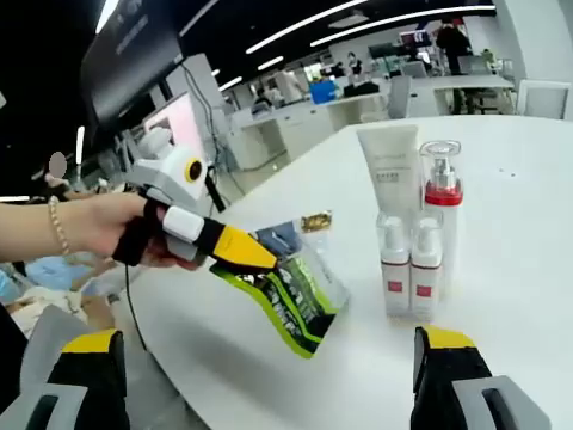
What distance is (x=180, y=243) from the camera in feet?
0.68

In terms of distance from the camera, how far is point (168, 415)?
0.22m

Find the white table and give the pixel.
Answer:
(560,231)

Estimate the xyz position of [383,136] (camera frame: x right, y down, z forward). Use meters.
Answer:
(0.089, -0.071, 0.210)

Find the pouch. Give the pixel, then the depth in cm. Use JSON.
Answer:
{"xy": [293, 292], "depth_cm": 20.1}

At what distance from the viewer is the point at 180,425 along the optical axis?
0.21 meters

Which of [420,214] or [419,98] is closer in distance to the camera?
[420,214]

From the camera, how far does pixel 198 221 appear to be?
0.20 meters

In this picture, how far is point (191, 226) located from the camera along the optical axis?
197mm

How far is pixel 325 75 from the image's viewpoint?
500.0 centimetres

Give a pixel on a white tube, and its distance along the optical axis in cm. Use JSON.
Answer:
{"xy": [392, 170], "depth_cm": 21.9}

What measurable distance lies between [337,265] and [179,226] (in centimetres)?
23.9

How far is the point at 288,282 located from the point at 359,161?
0.57 m

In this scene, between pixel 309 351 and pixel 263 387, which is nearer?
pixel 309 351

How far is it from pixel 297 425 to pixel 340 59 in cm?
613.8

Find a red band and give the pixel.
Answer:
(443, 197)

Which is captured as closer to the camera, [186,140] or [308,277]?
[308,277]

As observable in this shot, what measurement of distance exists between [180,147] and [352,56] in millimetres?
5939

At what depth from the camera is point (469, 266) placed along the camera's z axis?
0.26 meters

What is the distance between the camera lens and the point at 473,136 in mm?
581

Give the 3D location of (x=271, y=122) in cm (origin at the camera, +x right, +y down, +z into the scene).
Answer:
(-22.0, -146.1, 380.2)
